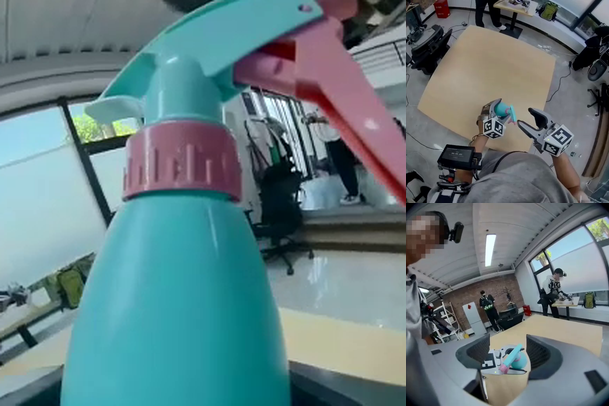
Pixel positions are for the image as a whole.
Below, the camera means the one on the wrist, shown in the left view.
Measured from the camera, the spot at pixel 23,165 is 6 ft away.
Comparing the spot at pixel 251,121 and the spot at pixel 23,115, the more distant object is the spot at pixel 251,121.
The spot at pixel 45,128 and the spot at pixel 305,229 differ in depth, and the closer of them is the spot at pixel 45,128.
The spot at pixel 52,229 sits 6 ft from the camera.
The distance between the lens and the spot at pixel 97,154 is 8 ft.
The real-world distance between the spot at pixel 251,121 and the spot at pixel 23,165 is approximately 11 ft.
